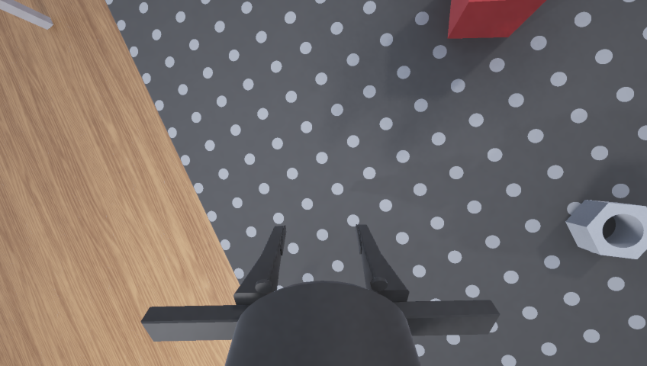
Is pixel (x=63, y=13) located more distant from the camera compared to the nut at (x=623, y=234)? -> yes
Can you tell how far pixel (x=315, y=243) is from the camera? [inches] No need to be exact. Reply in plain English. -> 6 in or so.
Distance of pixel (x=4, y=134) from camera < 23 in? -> no
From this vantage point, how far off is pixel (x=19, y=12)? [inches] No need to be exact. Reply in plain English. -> Depth: 41 in.
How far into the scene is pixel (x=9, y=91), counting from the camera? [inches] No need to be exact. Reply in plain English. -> I'd say 48 in.
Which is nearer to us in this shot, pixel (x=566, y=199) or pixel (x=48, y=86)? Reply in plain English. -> Pixel (x=566, y=199) is nearer.
